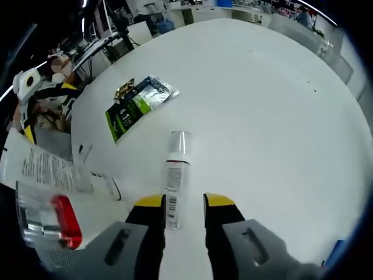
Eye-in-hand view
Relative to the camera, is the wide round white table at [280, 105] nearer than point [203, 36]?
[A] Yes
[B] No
A

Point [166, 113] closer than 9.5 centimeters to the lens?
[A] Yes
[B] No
B

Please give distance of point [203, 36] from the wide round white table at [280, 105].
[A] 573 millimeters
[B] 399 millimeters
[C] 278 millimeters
B

